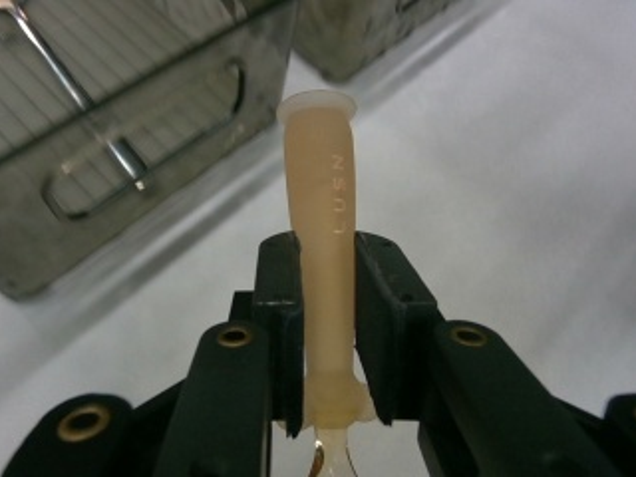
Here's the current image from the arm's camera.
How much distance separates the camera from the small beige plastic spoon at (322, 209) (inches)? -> 3 inches
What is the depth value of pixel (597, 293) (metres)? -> 0.22 metres
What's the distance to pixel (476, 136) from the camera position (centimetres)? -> 25 centimetres
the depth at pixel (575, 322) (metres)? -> 0.21 metres
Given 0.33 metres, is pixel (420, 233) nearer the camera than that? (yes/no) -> Yes
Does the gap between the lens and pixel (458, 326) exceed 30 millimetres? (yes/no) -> Yes
